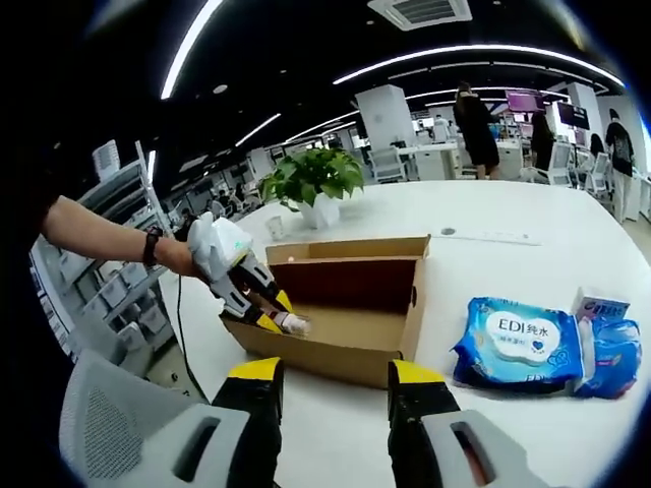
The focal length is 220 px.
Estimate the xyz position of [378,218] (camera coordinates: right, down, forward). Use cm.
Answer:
(14.9, -14.6, 71.6)

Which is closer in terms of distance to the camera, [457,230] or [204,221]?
[204,221]

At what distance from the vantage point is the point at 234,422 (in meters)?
0.050

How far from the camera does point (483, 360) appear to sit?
0.175 meters

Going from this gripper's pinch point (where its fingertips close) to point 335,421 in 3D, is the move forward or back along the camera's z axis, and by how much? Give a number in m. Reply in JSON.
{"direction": "forward", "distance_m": 0.076}

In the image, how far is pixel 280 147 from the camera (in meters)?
5.314

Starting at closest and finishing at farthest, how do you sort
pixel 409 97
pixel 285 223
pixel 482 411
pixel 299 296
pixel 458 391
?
1. pixel 482 411
2. pixel 458 391
3. pixel 299 296
4. pixel 285 223
5. pixel 409 97

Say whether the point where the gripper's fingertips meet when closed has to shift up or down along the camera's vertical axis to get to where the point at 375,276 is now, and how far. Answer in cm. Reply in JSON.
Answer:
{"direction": "up", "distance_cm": 3.2}

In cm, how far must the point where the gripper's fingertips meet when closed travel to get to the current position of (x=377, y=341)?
18.3

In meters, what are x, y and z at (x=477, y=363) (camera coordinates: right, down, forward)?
(0.150, 0.108, 0.171)

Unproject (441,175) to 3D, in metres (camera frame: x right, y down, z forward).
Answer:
(1.564, -1.255, 2.706)

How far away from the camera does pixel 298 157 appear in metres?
0.606

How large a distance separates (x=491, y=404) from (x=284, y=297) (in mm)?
327

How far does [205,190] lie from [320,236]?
5.749m

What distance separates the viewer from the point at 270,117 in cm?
436.3

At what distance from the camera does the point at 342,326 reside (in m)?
0.340

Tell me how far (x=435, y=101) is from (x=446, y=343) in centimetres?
691.8

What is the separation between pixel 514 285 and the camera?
27.6 cm

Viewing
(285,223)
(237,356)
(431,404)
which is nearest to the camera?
(431,404)

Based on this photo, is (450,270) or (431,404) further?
(450,270)

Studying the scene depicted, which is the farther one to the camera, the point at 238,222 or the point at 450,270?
the point at 238,222

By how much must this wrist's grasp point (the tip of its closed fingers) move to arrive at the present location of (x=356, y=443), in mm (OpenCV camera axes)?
(12, 144, 43)

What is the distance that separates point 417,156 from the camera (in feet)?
8.979

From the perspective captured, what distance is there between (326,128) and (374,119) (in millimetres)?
1377

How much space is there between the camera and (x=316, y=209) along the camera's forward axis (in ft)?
2.481

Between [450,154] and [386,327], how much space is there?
342.1 centimetres

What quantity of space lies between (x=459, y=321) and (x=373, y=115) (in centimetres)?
579.7
